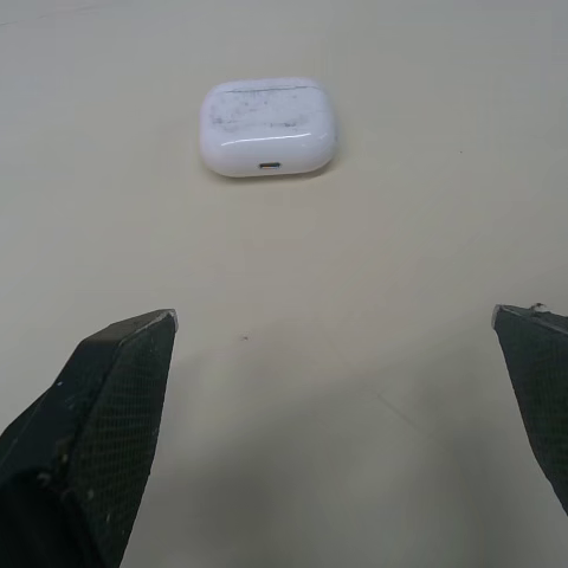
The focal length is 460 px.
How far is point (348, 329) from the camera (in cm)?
13.5
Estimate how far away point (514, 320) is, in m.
0.092
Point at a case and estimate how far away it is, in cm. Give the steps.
Position in the image: (269, 126)
Endpoints: (199, 132), (334, 123)
Apparent span = sqrt((334 - 199)^2 + (132 - 123)^2) = 135 px
Actual span: about 4.8 cm
Depth = focal length * actual span / apparent span = 460 * 4.8 / 135 = 16.4 cm
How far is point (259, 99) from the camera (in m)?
0.169
